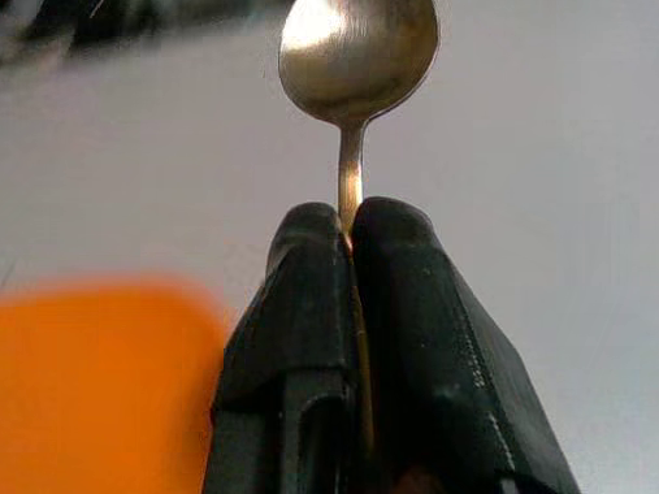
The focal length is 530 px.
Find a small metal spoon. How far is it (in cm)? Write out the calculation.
Pixel: (359, 33)
Opposite edges: (280, 52), (396, 107)
Size in the image = √((396 - 280)² + (107 - 52)²) = 128 px
Real size ≈ 3.2 cm
Distance from the camera = focal length · real size / size in the image = 530 · 3.2 / 128 = 13.2 cm
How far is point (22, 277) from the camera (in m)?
0.274
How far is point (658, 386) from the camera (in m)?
0.171
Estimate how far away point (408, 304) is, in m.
0.065
